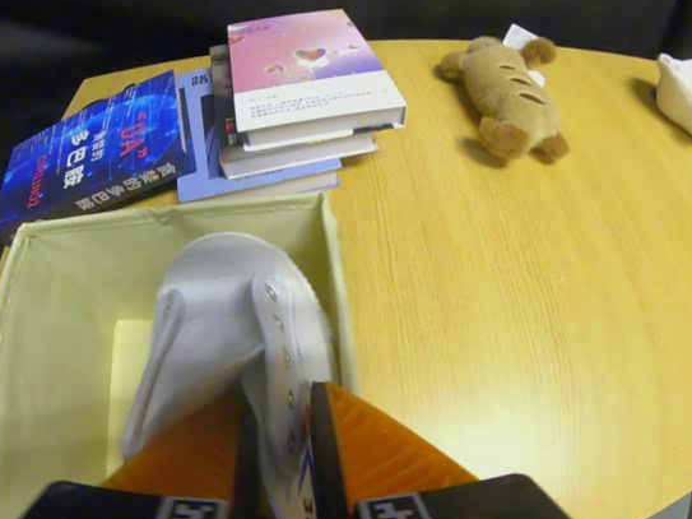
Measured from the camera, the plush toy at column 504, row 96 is 0.433 metres away.
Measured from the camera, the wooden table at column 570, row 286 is 0.379 metres away.
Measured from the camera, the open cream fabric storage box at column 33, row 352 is 0.208 metres away.
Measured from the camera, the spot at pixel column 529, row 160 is 0.459 metres away.
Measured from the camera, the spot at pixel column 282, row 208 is 0.232 metres away.
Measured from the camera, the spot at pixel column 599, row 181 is 0.443 metres away.
